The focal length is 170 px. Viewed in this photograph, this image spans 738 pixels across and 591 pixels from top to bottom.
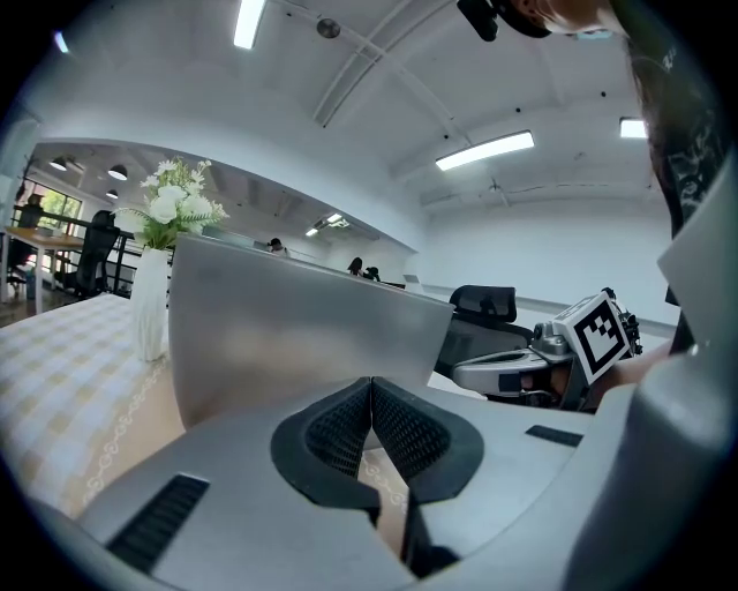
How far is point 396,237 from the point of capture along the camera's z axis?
3.11m

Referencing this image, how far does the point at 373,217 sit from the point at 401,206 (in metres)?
0.72

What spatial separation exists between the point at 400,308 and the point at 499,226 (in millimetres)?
3481

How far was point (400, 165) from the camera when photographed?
2567 mm

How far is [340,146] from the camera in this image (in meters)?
2.14

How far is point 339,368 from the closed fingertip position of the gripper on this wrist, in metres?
0.07

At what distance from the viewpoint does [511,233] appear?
2377 millimetres

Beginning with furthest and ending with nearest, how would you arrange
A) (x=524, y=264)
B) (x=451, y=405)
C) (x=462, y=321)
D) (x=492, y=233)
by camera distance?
(x=492, y=233) → (x=524, y=264) → (x=462, y=321) → (x=451, y=405)

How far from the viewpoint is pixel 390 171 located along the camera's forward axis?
8.917ft

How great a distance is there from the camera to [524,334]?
23.43 inches

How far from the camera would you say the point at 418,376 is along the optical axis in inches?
8.10

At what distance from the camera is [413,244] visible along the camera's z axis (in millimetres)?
3405

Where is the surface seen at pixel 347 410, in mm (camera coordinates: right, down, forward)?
(-11, 60, 79)

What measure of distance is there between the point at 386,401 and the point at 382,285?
0.334ft

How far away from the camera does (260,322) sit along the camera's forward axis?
128 mm

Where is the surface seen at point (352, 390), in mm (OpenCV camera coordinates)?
(-10, 53, 89)

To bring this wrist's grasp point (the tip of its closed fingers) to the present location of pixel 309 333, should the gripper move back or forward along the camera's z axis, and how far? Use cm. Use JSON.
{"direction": "forward", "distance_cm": 3.5}

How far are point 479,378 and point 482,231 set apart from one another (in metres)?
3.48

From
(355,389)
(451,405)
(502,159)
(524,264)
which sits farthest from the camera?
(524,264)

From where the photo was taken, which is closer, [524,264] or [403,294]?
[403,294]

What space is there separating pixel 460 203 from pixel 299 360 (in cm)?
381.2

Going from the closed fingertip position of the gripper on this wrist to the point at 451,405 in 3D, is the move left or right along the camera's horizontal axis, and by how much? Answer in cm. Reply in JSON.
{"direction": "right", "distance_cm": 2.9}

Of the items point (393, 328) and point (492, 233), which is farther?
point (492, 233)

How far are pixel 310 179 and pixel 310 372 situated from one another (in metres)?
2.65

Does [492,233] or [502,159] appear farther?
[492,233]

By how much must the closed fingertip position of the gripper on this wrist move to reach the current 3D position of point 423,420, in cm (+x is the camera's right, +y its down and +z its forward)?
(1.4, -0.1, -4.9)

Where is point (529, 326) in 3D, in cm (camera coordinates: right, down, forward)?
(234.7, 46.5, 200.5)
